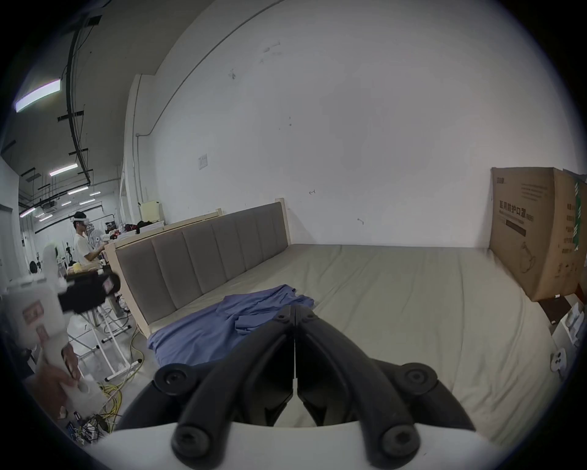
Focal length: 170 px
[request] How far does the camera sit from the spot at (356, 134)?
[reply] The image puts the spot at (356, 134) at a depth of 0.943m.
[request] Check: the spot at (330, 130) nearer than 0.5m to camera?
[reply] No.
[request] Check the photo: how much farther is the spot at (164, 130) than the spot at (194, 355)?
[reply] The additional distance from the camera to the spot at (164, 130), beyond the spot at (194, 355), is 1.998m.
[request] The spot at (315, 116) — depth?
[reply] The depth of the spot at (315, 116) is 1.040m.
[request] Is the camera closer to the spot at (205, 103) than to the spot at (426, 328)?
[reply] No.
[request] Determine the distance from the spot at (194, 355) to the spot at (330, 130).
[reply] The vector from the spot at (194, 355) to the spot at (330, 130) has a length of 1.367m.
